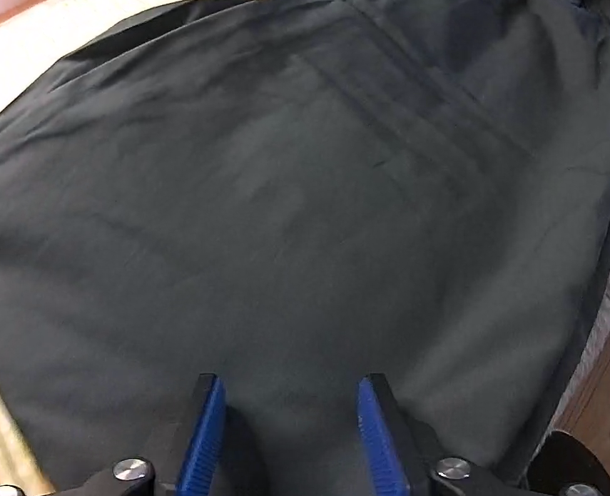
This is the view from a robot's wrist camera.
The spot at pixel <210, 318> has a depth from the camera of 128 millimetres.
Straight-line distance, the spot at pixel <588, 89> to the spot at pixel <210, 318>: 214 millimetres.
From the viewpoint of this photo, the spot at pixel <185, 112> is 173 millimetres away.
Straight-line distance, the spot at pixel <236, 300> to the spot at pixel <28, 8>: 456 millimetres.
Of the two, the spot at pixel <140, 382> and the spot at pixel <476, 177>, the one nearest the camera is the spot at pixel <140, 382>.
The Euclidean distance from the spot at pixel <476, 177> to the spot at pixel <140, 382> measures 138 millimetres.
